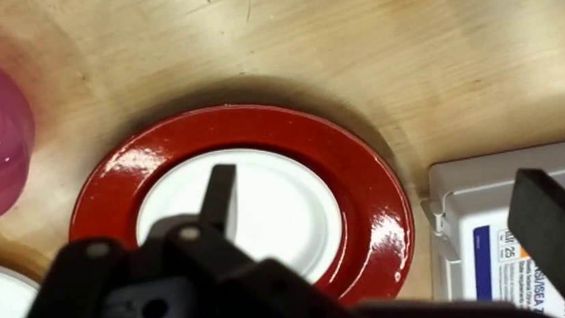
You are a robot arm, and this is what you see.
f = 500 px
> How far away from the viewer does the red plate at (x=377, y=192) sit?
about 36.3 centimeters
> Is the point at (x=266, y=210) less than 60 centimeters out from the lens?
yes
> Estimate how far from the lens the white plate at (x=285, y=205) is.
about 37.6 centimeters
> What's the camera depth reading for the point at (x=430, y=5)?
about 31.8 centimeters
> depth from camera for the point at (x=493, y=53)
about 33.8 centimeters
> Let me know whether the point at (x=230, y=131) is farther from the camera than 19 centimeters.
yes
